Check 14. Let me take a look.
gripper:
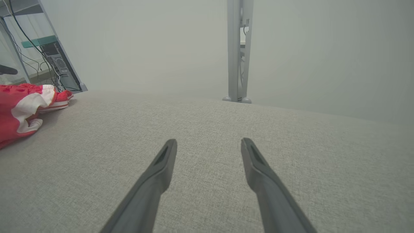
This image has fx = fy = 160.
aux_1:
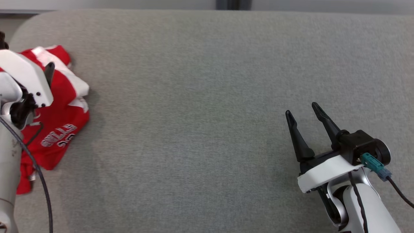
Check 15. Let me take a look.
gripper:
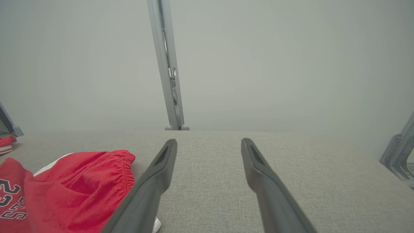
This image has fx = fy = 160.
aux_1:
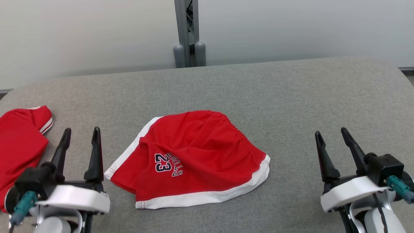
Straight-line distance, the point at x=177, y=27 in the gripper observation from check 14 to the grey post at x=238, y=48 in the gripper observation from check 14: 23 centimetres.
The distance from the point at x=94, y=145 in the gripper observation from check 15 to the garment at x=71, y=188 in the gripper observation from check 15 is 21 centimetres.
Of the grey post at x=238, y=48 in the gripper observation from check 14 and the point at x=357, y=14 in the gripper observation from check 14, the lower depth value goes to the point at x=357, y=14 in the gripper observation from check 14.
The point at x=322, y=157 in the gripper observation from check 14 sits 20 centimetres from the camera.
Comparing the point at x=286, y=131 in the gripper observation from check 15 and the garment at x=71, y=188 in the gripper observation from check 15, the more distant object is the point at x=286, y=131 in the gripper observation from check 15.
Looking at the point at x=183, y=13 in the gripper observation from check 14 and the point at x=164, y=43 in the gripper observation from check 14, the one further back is the point at x=164, y=43 in the gripper observation from check 14.
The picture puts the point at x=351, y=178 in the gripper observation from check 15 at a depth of 28 centimetres.
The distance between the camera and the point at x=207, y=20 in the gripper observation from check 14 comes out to 52 centimetres.
